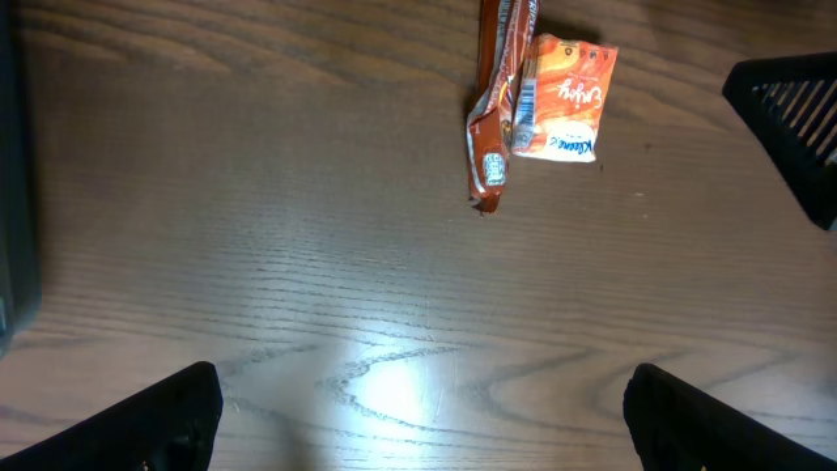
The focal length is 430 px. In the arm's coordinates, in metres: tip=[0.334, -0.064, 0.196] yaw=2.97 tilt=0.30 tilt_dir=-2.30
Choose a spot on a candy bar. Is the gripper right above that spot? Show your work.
Candy bar: pixel (495, 106)
Spot straight below the gripper: (372, 225)
Error right in the image ≈ 0.071 m
Error up in the image ≈ 0.077 m
Image right, in the arm's axes = (cos(yaw), sin(yaw)) = (cos(2.97), sin(2.97)) = (-0.985, 0.171)
Image up, in the arm's axes = (-sin(yaw), cos(yaw)) = (-0.171, -0.985)
Move = error right · image right + error up · image up = 0.071 · (-0.985, 0.171) + 0.077 · (-0.171, -0.985) = (-0.083, -0.064) m
New position = tip + move = (0.334, -0.064) + (-0.083, -0.064) = (0.251, -0.128) m
Distance to move = √((-0.083)² + (-0.064)²) = 0.105 m
Lined up (within 0.02 m)? 0.105 ≥ 0.02, so no
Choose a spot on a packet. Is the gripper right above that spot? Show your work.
Packet: pixel (564, 97)
Spot straight below the gripper: (372, 225)
Error right in the image ≈ 0.115 m
Error up in the image ≈ 0.085 m
Image right, in the arm's axes = (cos(yaw), sin(yaw)) = (cos(2.97), sin(2.97)) = (-0.985, 0.171)
Image up, in the arm's axes = (-sin(yaw), cos(yaw)) = (-0.171, -0.985)
Move = error right · image right + error up · image up = 0.115 · (-0.985, 0.171) + 0.085 · (-0.171, -0.985) = (-0.128, -0.064) m
New position = tip + move = (0.334, -0.064) + (-0.128, -0.064) = (0.206, -0.128) m
Distance to move = √((-0.128)² + (-0.064)²) = 0.143 m
Lined up (within 0.02 m)? 0.143 ≥ 0.02, so no
